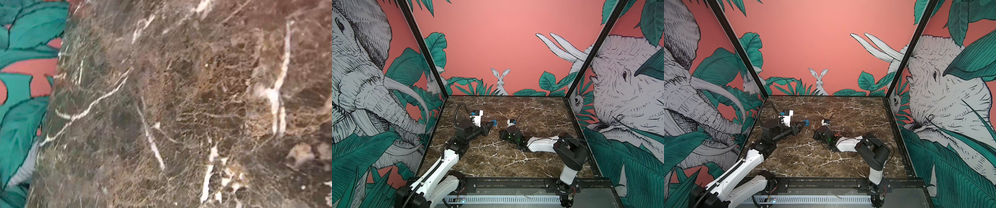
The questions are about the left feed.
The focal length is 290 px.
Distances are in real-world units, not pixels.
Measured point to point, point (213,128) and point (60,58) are 0.434 m apart.
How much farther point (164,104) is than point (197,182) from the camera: 0.060 m.
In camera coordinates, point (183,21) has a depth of 0.283 m.
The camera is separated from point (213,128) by 0.212 m.
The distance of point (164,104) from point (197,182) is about 0.084 m.
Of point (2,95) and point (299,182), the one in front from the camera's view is point (299,182).
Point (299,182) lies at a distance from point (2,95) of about 0.556 m.
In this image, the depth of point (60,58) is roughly 0.571 m.
